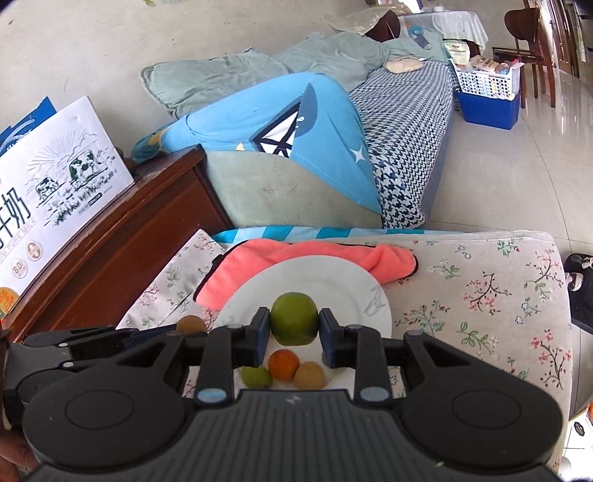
* **the spot at [134, 92] camera distance:** 25.8in
* **the spot at [372, 225] camera distance:** 16.4in
* **distance camera to the spot at [255, 123]:** 14.7in
* **the spot at [372, 225] to the spot at [459, 214] straight line:** 23.7in
